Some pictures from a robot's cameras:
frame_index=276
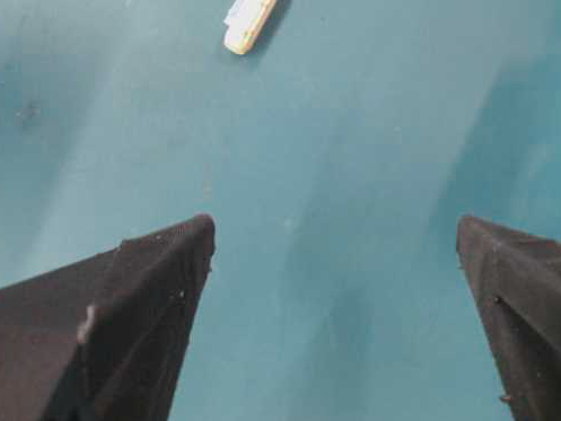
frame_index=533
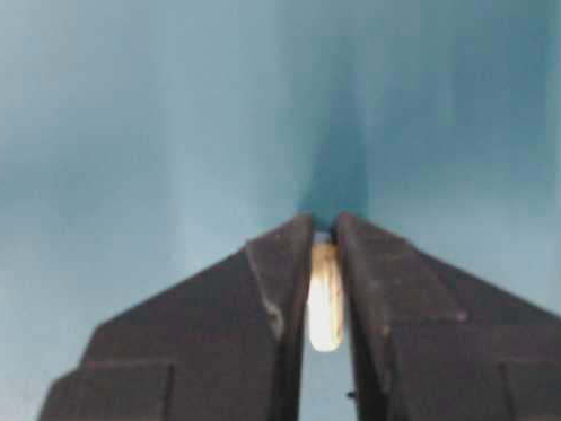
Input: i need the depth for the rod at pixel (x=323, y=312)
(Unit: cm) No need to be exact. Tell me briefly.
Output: 16 centimetres or so.
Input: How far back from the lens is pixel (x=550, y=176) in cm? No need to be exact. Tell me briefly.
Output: Depth: 15 centimetres.
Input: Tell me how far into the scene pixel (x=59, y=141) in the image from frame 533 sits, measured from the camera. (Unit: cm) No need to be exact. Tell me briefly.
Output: Maybe 15 centimetres.
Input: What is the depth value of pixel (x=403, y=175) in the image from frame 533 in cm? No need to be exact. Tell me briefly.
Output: Around 15 centimetres.
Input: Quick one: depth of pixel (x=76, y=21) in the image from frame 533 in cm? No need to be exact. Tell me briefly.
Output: 14 centimetres from the camera.
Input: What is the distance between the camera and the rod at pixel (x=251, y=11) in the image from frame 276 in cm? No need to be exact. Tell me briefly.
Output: Roughly 20 centimetres.
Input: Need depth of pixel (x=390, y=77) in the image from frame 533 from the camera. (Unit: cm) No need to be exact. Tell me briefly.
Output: The depth is 14 centimetres.
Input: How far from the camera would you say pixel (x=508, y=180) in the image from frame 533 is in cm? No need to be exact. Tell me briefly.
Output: Roughly 15 centimetres.
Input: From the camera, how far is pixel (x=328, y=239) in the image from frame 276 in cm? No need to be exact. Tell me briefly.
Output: It's 20 centimetres away.
